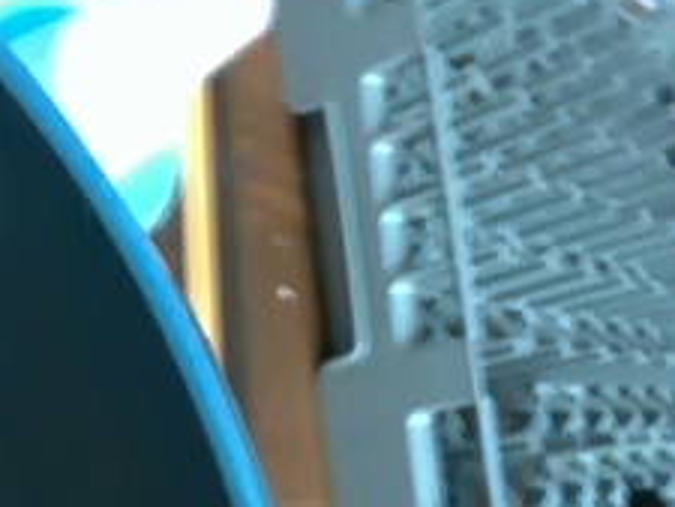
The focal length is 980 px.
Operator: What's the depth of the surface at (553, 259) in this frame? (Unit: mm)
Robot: ~723 millimeters
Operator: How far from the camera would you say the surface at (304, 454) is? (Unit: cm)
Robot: ~52.0 centimeters
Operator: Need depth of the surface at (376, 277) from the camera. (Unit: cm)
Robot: ~52.8 centimeters
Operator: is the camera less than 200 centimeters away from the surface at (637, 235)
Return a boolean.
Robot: true
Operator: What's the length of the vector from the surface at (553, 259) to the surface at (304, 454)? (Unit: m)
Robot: ~0.287 meters
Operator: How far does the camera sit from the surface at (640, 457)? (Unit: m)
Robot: ~0.761 meters
